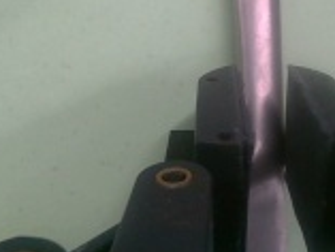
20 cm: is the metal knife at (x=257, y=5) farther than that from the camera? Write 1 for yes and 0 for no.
0

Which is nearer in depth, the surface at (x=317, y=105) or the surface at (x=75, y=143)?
The surface at (x=317, y=105)

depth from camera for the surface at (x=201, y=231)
~6.2 cm

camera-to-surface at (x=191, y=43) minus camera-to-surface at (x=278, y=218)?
~2.2 cm

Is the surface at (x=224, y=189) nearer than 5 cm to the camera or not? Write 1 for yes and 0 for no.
0

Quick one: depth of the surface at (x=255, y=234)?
~9.2 cm

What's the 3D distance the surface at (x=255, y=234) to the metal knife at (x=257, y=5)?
~5.2 cm

